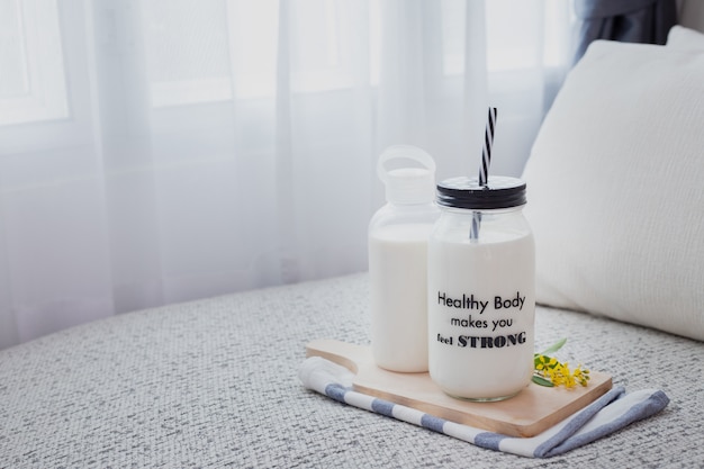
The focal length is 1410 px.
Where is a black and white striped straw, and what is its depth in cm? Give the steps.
Location: (485, 168)
Endpoints: (474, 240), (494, 108)
Apparent size = sqrt((494 - 474)^2 + (240 - 108)^2) = 134 px
Physical size ≈ 10.9 cm
Depth = focal length * physical size / apparent size = 1410 * 10.9 / 134 = 114.7 cm
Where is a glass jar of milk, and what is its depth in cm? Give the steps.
Location: (481, 289)
Endpoints: (481, 399), (490, 177)
Apparent size = sqrt((490 - 481)^2 + (399 - 177)^2) = 222 px
Physical size ≈ 18.1 cm
Depth = focal length * physical size / apparent size = 1410 * 18.1 / 222 = 115.0 cm
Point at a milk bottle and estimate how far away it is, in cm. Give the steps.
Location: (400, 260)
Endpoints: (396, 370), (407, 145)
Apparent size = sqrt((407 - 396)^2 + (370 - 145)^2) = 225 px
Physical size ≈ 19.7 cm
Depth = focal length * physical size / apparent size = 1410 * 19.7 / 225 = 123.5 cm
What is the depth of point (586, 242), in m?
1.422
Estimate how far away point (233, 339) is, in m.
1.417
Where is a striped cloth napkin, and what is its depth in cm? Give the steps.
Location: (531, 448)
Endpoints: (301, 380), (659, 411)
Apparent size = sqrt((659 - 301)^2 + (411 - 380)^2) = 359 px
Physical size ≈ 29.6 cm
Depth = focal length * physical size / apparent size = 1410 * 29.6 / 359 = 116.3 cm
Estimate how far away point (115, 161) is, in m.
1.546
